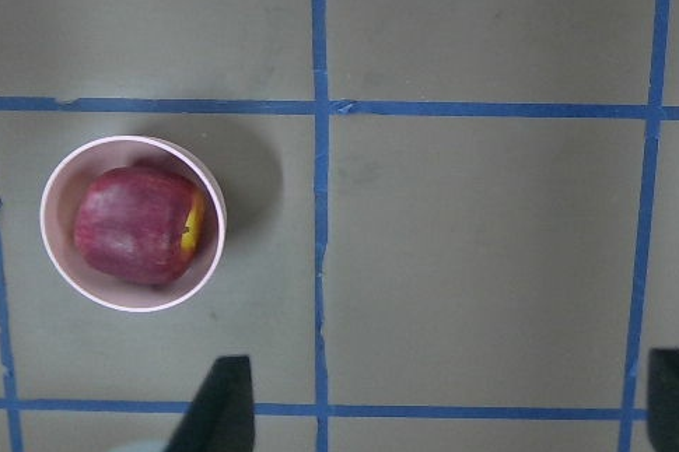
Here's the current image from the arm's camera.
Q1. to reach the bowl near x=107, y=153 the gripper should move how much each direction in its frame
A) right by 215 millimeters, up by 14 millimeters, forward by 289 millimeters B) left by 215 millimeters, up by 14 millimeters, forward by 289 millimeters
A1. B)

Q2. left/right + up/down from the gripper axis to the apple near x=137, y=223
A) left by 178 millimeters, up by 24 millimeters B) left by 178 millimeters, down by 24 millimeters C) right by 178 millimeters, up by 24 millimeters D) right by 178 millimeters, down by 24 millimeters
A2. B)

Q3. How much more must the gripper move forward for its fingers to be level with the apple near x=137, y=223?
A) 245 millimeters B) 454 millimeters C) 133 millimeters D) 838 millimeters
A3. A)

